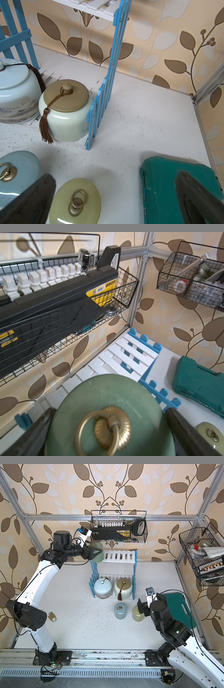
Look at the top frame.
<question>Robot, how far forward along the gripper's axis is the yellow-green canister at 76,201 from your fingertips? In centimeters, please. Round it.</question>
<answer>5 cm.</answer>
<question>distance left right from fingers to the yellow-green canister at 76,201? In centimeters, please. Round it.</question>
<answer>Left: 6 cm.</answer>
